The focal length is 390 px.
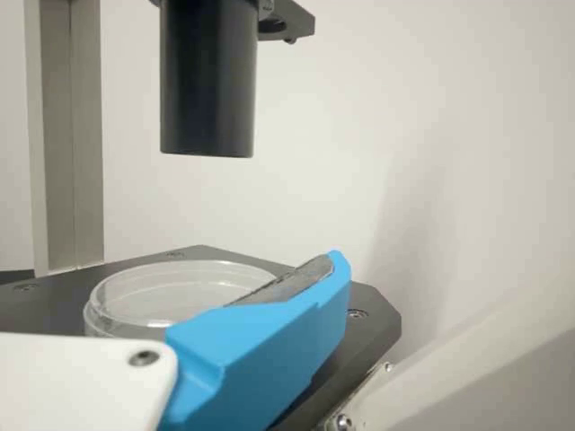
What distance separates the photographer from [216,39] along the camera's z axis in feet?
0.523

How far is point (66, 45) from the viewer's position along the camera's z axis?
24.5cm

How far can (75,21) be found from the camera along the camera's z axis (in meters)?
0.245

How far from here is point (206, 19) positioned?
0.157 metres

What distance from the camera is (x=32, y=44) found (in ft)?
0.776

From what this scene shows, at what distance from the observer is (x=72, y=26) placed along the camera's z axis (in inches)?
9.62

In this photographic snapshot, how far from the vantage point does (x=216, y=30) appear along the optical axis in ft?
0.521

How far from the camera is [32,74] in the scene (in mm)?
241

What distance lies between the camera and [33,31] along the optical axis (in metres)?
0.233
